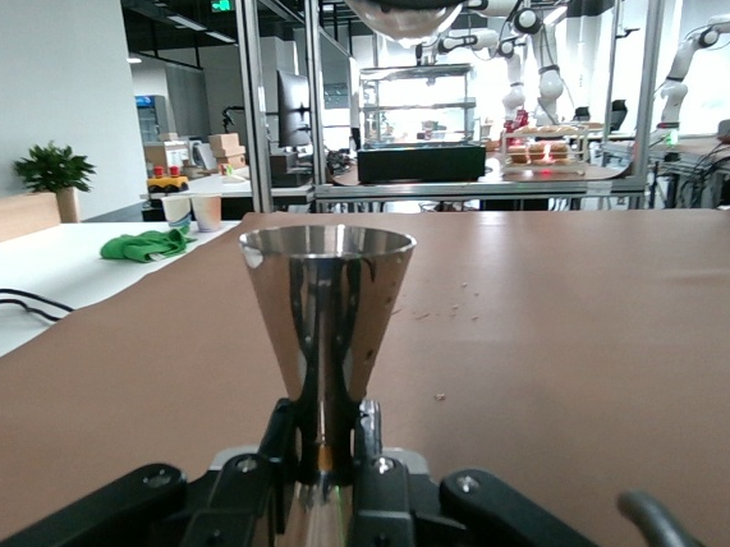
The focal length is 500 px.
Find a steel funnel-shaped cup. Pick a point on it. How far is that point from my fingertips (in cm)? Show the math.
Where the fingertips would meet: pixel (326, 445), depth ≈ 16.4 cm
Steel funnel-shaped cup: pixel (326, 281), depth ≈ 12.0 cm
Ahead = object depth − fingertip depth = 12.0 − 16.4 = -4.4 cm
Right of the fingertips ≈ 0.3 cm
Down from the fingertips ≈ -5.7 cm
Distance = √(ahead² + right² + down²) = √((-4.4)² + 0.3² + (-5.7)²) = 7.2 cm
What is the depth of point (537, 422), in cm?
38.4
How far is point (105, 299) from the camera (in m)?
0.720
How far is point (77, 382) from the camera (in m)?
0.476
